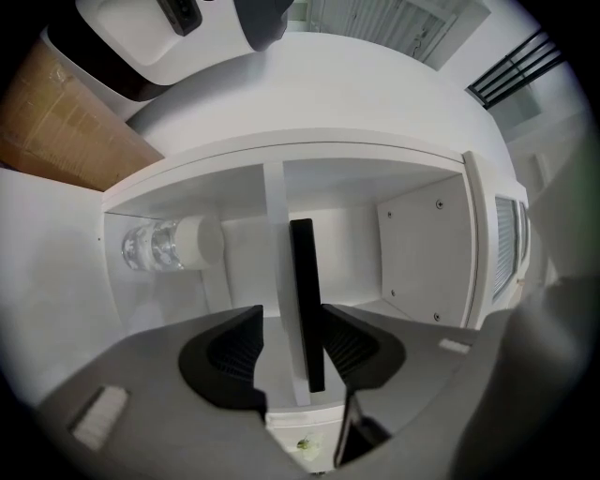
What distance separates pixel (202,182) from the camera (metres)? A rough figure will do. 0.11 m
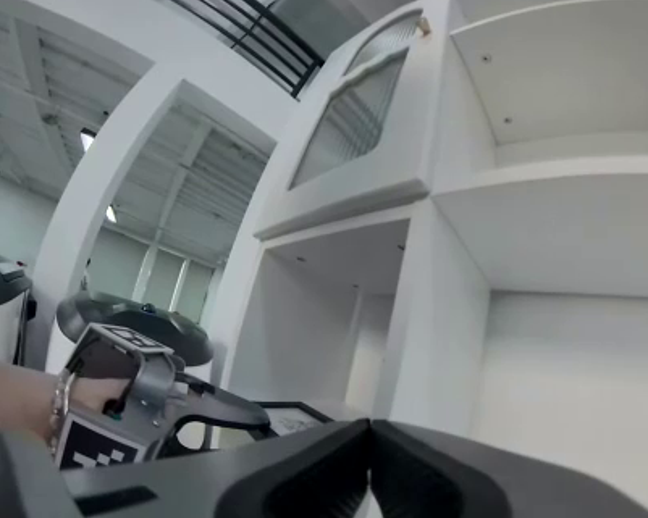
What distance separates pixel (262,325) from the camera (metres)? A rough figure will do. 0.36 m
